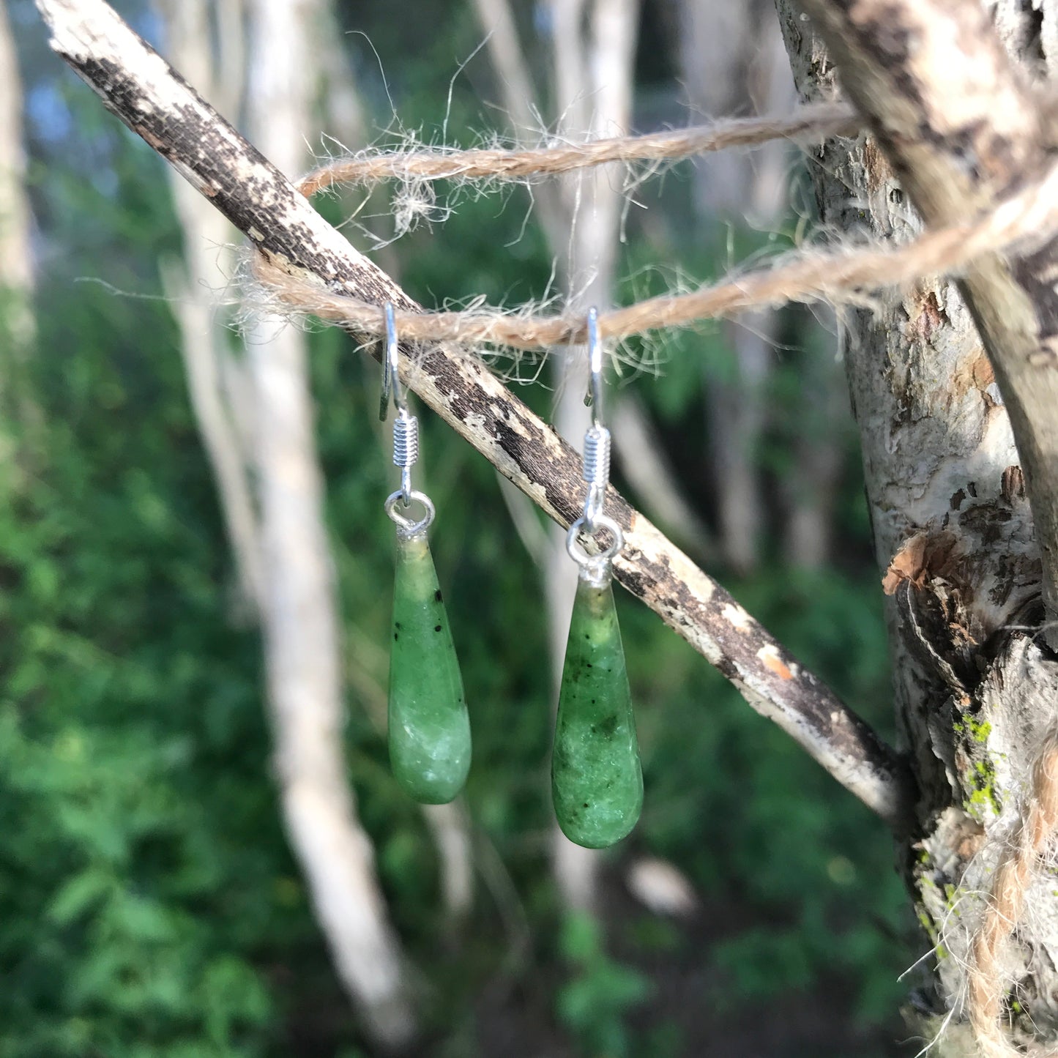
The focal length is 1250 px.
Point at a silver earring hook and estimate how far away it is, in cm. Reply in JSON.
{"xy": [596, 475], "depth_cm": 9.6}
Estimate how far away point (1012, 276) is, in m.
0.081
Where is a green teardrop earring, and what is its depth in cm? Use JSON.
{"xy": [594, 668], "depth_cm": 10.2}
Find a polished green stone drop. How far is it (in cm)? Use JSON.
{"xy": [425, 684], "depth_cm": 11.1}
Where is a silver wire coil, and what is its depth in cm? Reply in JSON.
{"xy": [597, 456], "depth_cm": 9.5}
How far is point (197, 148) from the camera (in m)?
0.096
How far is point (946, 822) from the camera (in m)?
0.106
